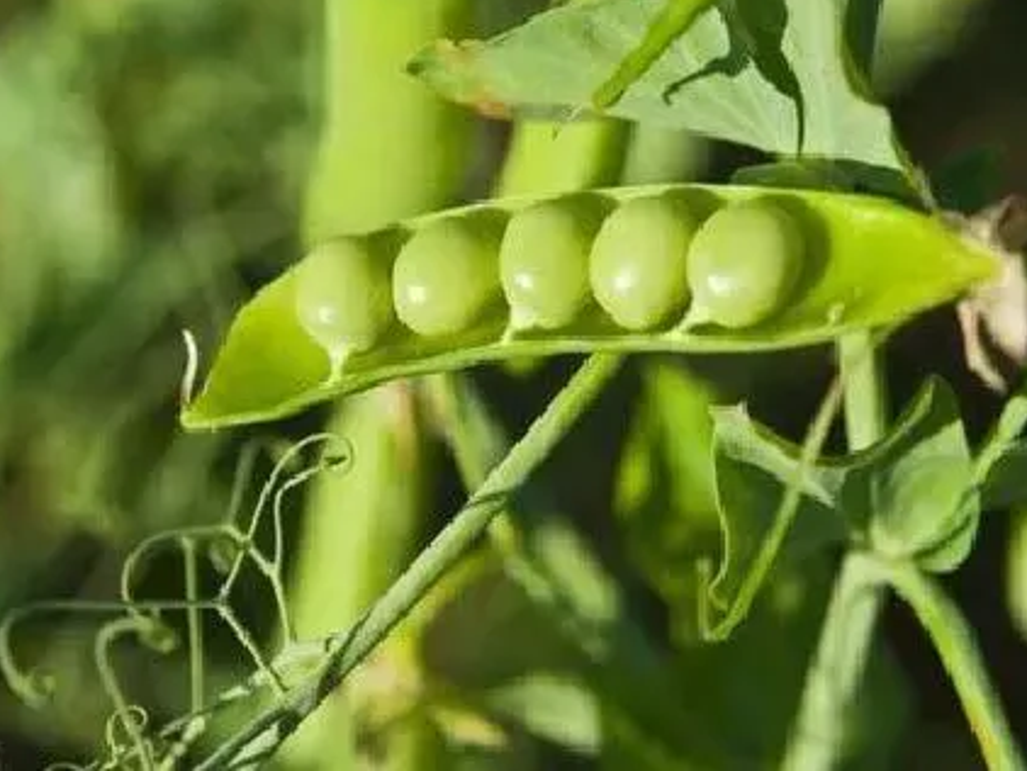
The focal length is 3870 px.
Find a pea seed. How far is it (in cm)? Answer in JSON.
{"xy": [643, 261], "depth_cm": 33.4}
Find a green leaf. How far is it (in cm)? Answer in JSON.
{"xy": [699, 69], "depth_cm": 34.3}
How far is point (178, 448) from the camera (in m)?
0.504
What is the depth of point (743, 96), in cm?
34.4
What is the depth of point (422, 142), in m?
0.402
